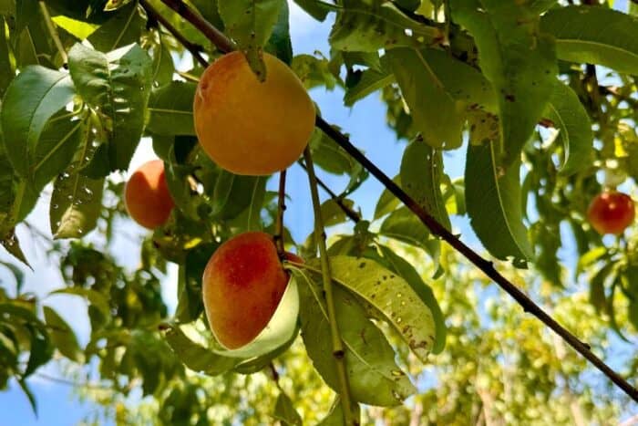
Where along the depth axis is the thin twig at x=281, y=214, counting from the camera?
Answer: 71.3 centimetres
So how far away from us is the leaf with holes at x=357, y=345 in this picture?
Answer: 62.9 centimetres
Estimate, in the real 3D scene, the distance from the leaf with holes at x=357, y=345 to the thin twig at x=281, y=214.
Answer: 11.9 centimetres
Find the distance between the large yellow peach at x=252, y=115 and the camera.
Answer: 63.3 centimetres
What's the z-distance of the point at x=248, y=125 from the camera?
Answer: 63.3 centimetres
